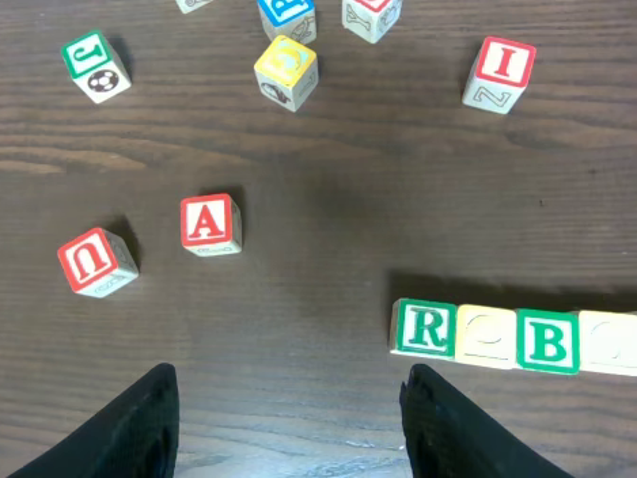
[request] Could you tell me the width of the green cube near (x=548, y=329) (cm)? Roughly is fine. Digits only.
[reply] 3
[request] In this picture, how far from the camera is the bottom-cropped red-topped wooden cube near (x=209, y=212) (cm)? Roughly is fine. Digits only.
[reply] 26
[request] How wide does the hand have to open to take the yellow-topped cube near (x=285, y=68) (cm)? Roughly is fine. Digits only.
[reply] 4
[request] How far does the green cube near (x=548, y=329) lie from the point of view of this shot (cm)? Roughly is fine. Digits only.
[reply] 22
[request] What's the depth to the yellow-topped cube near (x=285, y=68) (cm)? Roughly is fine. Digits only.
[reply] 28
